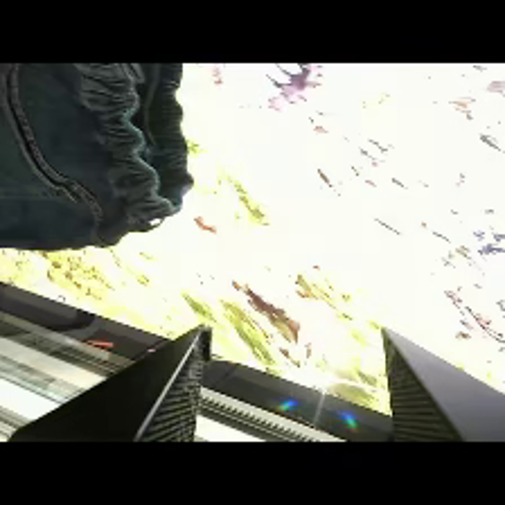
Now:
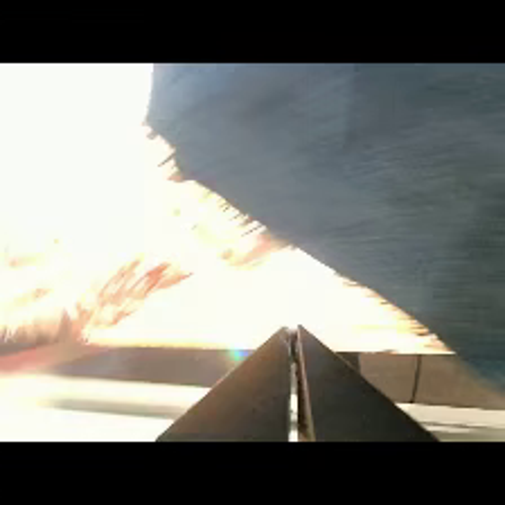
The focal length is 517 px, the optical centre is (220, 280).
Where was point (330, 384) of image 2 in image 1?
on the gripper
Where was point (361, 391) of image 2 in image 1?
on the gripper
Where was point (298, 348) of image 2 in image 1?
on the gripper
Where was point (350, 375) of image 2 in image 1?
on the gripper
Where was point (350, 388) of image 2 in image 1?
on the gripper
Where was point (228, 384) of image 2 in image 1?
on the gripper
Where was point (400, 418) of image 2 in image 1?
on the gripper
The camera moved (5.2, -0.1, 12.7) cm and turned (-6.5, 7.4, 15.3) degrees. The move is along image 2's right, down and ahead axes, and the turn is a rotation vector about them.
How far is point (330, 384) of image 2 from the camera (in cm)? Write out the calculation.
In image 1: it moves with the camera, so can't triangulate
Depth by eye ≈ 12.1 cm
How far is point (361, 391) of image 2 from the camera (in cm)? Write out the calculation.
In image 1: it moves with the camera, so can't triangulate
Depth by eye ≈ 11.7 cm
